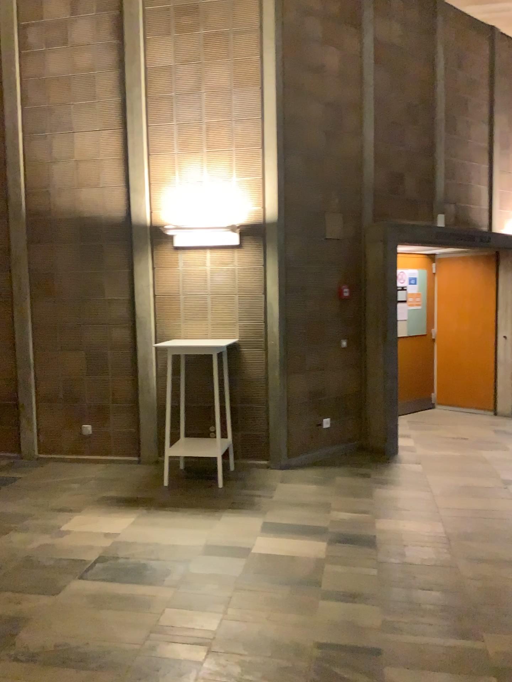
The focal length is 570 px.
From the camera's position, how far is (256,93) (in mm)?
4902

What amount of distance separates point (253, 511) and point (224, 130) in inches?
126

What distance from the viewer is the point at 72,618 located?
2.75 m

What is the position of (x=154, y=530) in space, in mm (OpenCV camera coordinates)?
(-664, 1303, 3746)

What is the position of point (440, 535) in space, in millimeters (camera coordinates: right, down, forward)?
(1186, 1295, 3625)

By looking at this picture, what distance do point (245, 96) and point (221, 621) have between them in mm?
4088

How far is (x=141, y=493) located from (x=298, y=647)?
2.23m

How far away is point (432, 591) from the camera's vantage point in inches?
116

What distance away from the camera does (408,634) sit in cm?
259

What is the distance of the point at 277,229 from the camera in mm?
4930

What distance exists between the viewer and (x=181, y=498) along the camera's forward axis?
14.2 feet

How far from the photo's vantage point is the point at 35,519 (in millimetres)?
3951

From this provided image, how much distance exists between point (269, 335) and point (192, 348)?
702mm

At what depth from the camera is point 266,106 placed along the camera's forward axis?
192 inches

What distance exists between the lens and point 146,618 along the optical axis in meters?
2.74

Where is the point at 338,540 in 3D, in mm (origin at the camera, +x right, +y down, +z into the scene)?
(528, 1308, 3568)

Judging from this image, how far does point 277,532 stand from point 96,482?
177 cm
